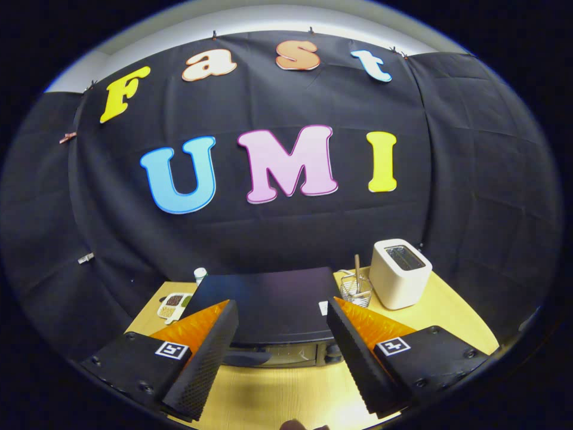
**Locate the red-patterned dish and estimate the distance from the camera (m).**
The camera can't see the red-patterned dish from here.

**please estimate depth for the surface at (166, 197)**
The distance between the lens and the surface at (166, 197) is 0.744 metres.

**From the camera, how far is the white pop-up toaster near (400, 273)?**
By my estimate, the white pop-up toaster near (400, 273) is 0.408 metres from the camera.

